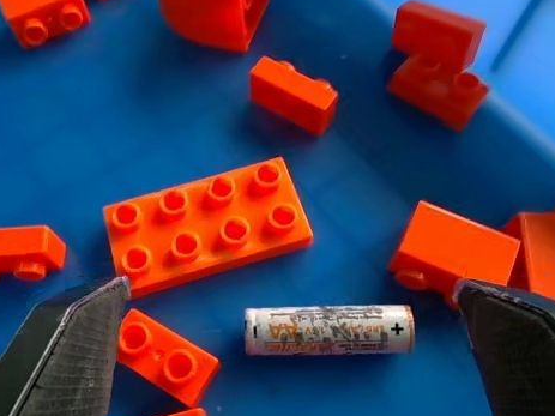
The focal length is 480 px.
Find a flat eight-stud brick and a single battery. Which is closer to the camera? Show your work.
Flat eight-stud brick: at (209, 224), depth ≈ 15.5 cm
Single battery: at (329, 330), depth ≈ 13.1 cm
Comparison: 13.1 < 15.5
Closer to the camera: single battery
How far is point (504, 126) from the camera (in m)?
0.170
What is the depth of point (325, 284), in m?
0.151
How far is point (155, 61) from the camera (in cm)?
19.3
